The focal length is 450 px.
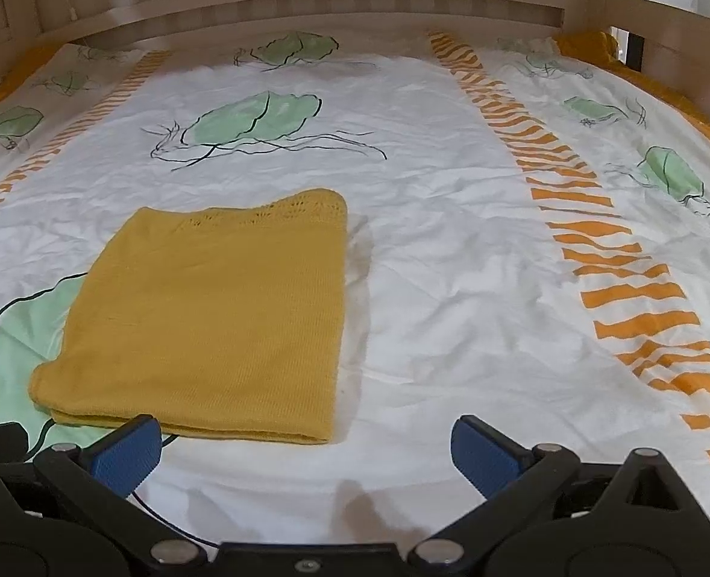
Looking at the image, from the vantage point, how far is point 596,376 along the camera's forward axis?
0.252m

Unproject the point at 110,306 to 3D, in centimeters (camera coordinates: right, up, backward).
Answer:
(-18.8, -1.2, -31.1)

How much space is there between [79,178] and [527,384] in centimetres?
68.2

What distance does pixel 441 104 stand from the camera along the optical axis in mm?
729

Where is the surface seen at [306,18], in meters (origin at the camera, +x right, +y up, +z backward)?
(-0.135, 0.881, -1.269)

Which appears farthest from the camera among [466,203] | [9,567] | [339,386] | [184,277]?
[466,203]

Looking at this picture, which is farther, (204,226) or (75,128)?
(75,128)

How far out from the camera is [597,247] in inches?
15.48

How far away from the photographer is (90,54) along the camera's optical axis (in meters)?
1.158

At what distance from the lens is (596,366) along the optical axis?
26.1cm

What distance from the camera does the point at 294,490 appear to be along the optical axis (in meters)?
0.218

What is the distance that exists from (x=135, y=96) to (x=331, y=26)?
66.4 centimetres

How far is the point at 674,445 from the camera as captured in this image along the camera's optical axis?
181mm

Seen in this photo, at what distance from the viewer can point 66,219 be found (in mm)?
491

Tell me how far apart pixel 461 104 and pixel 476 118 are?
3.25 inches

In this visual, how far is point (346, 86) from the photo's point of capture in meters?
0.842

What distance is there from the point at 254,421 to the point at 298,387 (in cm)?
3.4

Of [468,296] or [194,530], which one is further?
[468,296]

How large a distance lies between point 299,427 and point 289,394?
0.92 inches

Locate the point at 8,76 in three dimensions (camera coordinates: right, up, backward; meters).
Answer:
(-1.095, 0.723, -1.018)

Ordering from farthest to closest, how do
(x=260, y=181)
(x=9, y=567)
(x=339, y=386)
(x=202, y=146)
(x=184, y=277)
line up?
(x=202, y=146), (x=260, y=181), (x=184, y=277), (x=339, y=386), (x=9, y=567)

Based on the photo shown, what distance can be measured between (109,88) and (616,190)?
3.974 ft
